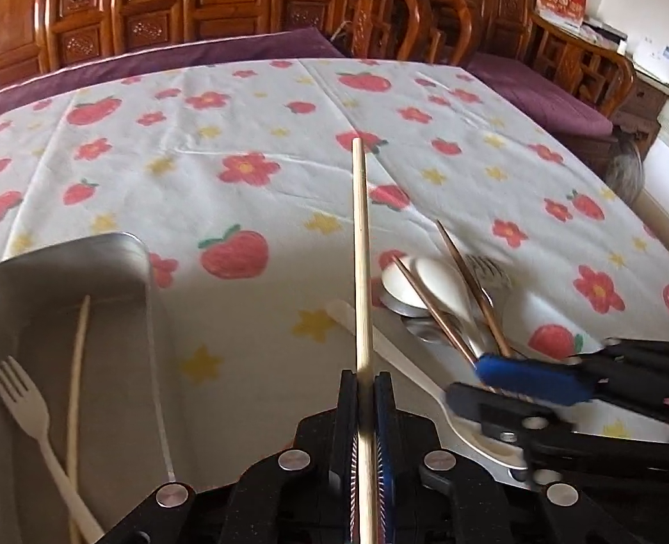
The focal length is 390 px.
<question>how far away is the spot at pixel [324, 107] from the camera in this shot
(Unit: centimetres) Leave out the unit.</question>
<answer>44.4</answer>
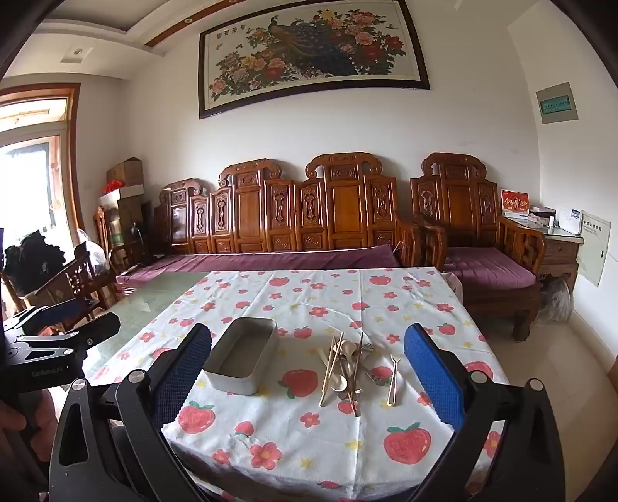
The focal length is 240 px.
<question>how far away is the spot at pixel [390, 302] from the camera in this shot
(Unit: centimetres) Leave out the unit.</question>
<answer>69.0</answer>
